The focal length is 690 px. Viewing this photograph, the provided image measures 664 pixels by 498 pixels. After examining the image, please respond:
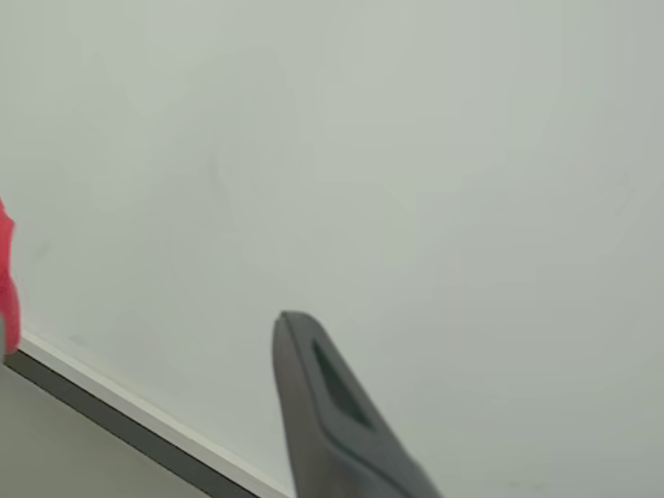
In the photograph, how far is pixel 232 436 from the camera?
0.76 m

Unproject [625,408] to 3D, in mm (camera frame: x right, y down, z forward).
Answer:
(229, 130, 616)

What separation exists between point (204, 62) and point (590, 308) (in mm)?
397

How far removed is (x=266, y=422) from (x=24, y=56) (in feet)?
1.62

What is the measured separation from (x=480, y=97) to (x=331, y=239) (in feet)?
0.57

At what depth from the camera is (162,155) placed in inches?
27.49

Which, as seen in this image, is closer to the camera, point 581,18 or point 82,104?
point 581,18

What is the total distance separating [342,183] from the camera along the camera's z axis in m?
0.64

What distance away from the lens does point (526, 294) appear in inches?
24.36

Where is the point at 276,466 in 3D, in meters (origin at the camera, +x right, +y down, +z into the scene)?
(-0.061, 0.239, 0.750)

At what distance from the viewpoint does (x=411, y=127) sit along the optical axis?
613mm

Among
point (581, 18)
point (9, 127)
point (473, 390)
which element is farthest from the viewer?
point (9, 127)

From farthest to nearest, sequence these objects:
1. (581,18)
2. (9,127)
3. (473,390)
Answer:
(9,127), (473,390), (581,18)

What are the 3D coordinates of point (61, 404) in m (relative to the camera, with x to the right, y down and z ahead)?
(-0.351, 0.205, 0.836)

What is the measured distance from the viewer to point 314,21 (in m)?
0.61

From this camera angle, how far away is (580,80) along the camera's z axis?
22.29 inches

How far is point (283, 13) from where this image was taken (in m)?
0.62

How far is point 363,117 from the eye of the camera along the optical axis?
622mm

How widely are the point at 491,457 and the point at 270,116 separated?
373 millimetres

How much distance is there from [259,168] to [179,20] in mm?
162

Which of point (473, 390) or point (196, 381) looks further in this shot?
point (196, 381)

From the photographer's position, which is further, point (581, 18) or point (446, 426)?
point (446, 426)

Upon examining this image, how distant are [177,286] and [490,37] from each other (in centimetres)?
38.2
